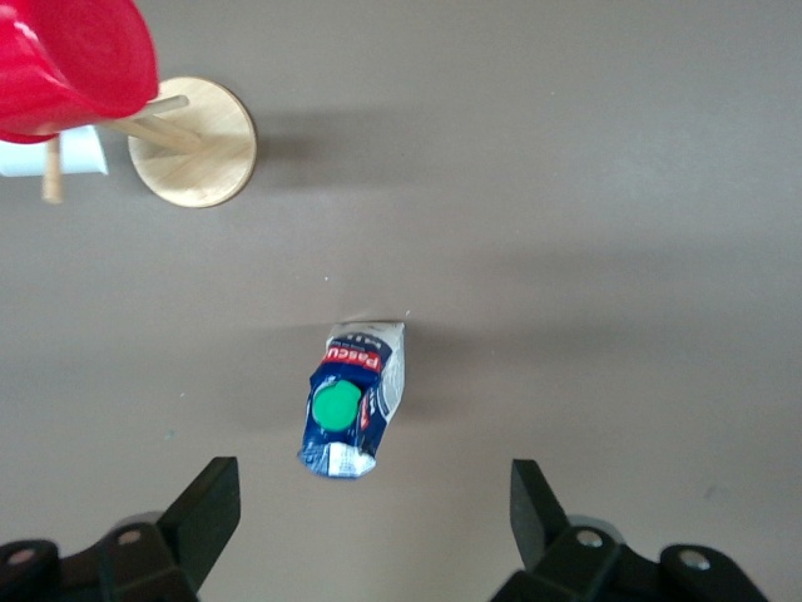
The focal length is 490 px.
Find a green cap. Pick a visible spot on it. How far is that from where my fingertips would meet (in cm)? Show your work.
Where the fingertips would meet: pixel (374, 490), depth ~ 16.4 cm
Green cap: pixel (335, 404), depth ~ 34.0 cm
Ahead = object depth - fingertip depth = 34.0 - 16.4 = 17.6 cm
Right of the fingertips ~ -3.8 cm
Down from the fingertips ~ 0.6 cm
Straight-line distance = sqrt(ahead**2 + right**2 + down**2) = sqrt(17.6**2 + (-3.8)**2 + 0.6**2) = 18.0 cm
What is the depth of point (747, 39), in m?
0.475
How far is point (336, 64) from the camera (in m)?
0.475
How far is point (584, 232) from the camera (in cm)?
50.6
